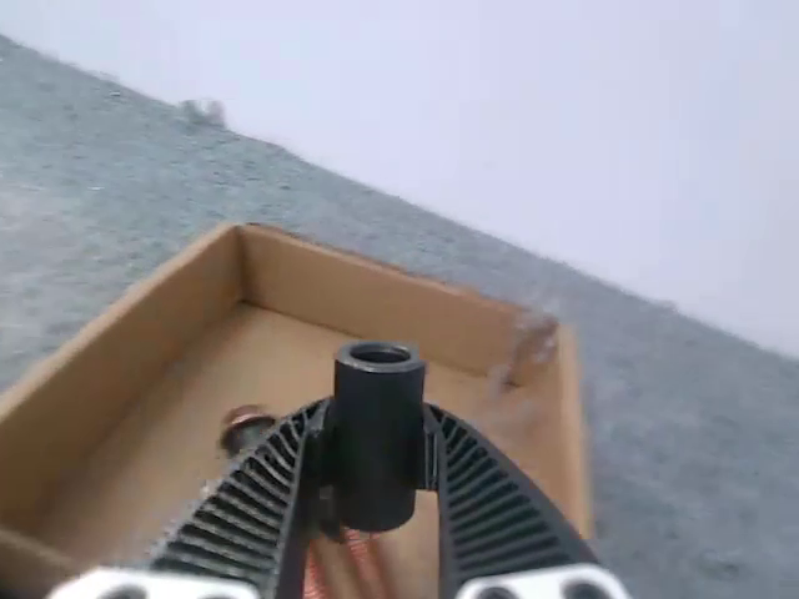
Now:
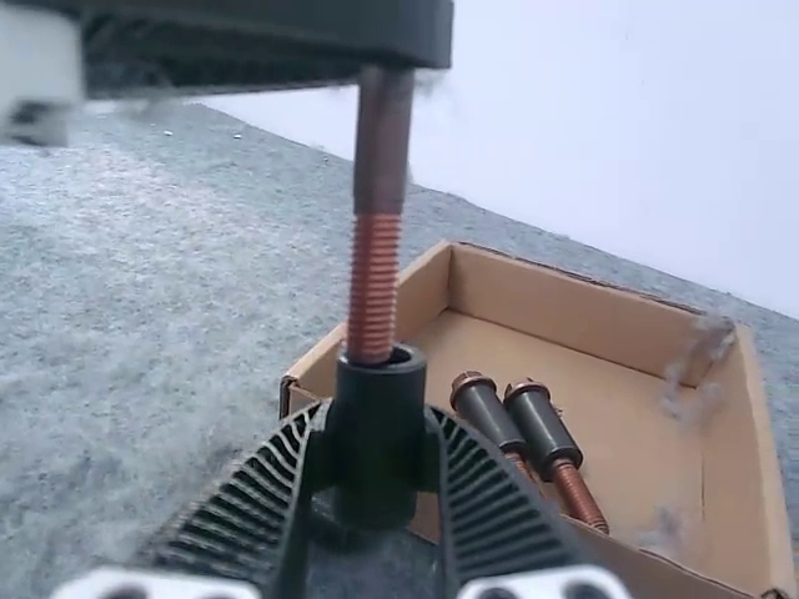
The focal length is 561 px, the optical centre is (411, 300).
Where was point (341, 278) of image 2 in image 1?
[108, 262]
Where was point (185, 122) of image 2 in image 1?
out of view
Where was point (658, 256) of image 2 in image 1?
[495, 222]
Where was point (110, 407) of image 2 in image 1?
out of view
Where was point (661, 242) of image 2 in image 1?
[497, 208]
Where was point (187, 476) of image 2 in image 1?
out of view
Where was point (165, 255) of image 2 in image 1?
out of view
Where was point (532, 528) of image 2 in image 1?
on the gripper
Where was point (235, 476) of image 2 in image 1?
on the gripper
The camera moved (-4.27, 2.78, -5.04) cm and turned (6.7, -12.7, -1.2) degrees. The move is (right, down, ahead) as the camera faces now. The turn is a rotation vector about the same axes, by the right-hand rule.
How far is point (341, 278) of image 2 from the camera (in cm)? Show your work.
In image 1: (108, 262)
Lens distortion: small
Corrected for the turn = (108, 262) rotated by (-6.7, 12.7, 1.2) degrees = (254, 324)
Parallax in x = 254 - 341 = -87 px
Pixels from centre = 254 - 411 = -157 px
Depth = (focal length * move right - pixels from centre * move ahead) / parallax = (561 * (-4.27) - (-157) * (-5.04)) / (-87) = (-2395.47 - 791.28) / (-87) = -3186.75 / (-87) = 36.6 cm
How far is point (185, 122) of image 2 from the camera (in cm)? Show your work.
In image 1: out of view, so can't triangulate
Depth by eye ~ 61.6 cm
